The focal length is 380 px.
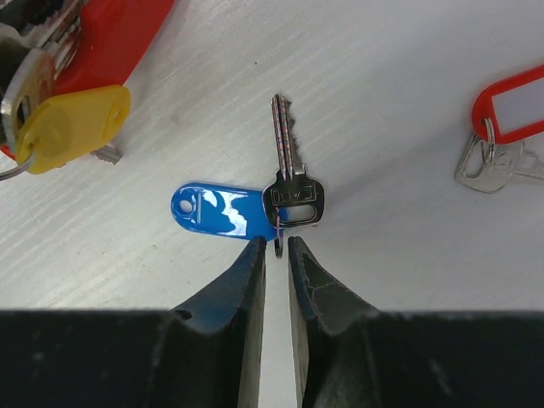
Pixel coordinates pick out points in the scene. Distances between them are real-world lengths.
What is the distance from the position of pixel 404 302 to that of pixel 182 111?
0.413ft

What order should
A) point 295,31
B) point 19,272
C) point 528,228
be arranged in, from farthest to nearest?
point 19,272, point 528,228, point 295,31

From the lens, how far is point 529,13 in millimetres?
118

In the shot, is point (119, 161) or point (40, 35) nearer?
point (40, 35)

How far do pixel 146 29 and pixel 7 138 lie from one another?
0.058m

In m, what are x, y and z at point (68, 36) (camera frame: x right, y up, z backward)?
(-0.055, 0.045, -0.101)

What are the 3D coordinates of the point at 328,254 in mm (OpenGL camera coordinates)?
(24, -22, -163)

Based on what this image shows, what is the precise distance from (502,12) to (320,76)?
2.43 inches

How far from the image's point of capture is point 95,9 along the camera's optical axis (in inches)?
4.06

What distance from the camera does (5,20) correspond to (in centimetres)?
8.2

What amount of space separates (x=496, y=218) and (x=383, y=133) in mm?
59

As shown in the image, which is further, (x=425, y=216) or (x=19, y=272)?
(x=19, y=272)

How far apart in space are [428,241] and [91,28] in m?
0.142

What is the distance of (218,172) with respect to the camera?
0.152 meters

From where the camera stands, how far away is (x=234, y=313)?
75 mm

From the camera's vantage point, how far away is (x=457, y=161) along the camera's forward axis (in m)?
0.140

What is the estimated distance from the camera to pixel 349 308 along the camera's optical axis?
7.9 cm

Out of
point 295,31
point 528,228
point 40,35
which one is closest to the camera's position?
point 40,35

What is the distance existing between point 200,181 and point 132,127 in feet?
0.109

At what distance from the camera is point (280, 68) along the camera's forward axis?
133mm

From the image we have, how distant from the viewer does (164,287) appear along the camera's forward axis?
0.180 metres

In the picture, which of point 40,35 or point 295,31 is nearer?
point 40,35

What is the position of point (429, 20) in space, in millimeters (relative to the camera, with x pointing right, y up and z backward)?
(52, 61, -122)
